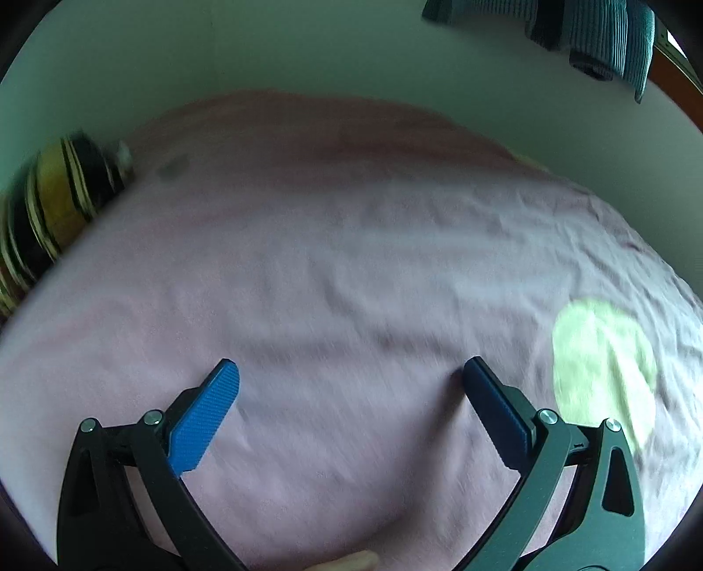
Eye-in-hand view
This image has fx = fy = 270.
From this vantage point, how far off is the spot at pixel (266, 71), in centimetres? 29.1 cm.
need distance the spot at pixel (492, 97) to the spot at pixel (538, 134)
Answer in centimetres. 6.1 cm.
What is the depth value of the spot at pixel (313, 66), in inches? 10.5 in.
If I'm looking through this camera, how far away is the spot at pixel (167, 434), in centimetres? 5.9 cm.
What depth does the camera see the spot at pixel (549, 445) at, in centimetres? 5.1 cm.
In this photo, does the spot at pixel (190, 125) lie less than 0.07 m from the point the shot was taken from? No.
